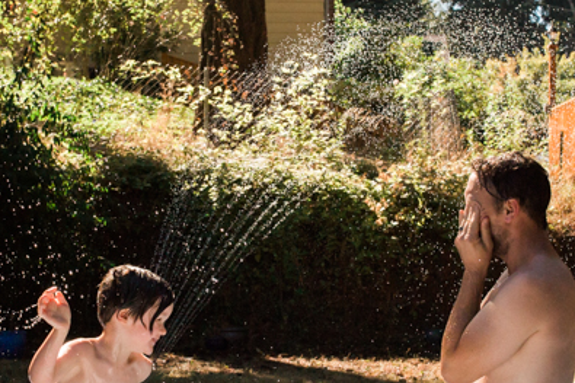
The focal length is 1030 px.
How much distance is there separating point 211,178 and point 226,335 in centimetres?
155

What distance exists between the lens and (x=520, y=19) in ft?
117

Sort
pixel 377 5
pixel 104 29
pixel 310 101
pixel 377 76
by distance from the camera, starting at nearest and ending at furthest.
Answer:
1. pixel 310 101
2. pixel 104 29
3. pixel 377 76
4. pixel 377 5

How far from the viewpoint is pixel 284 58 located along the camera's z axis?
19312 mm

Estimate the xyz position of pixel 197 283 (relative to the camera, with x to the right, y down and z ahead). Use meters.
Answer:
(-0.90, 0.92, 10.28)

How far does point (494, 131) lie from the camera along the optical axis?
17.2 meters

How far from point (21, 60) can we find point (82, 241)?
2.34 meters

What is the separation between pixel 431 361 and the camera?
965 cm

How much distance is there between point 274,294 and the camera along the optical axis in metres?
10.2

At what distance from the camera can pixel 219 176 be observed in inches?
397

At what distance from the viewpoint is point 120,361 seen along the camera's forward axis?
161 inches

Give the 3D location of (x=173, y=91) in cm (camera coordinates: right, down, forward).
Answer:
(-153, -134, 1400)

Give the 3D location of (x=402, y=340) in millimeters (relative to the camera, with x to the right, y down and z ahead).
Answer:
(1143, 1480, 10270)

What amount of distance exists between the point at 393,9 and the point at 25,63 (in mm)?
23341

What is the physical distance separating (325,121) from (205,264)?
8.95 ft

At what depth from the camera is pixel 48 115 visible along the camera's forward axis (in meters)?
9.38

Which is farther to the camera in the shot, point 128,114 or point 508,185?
point 128,114

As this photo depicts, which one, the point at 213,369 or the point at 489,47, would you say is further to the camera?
the point at 489,47

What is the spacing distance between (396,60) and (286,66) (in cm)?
1319

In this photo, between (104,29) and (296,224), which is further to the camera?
(104,29)

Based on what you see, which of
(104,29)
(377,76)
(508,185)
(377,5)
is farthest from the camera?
(377,5)

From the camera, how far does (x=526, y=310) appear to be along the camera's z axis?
11.2 ft

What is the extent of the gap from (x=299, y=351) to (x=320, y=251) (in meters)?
1.02
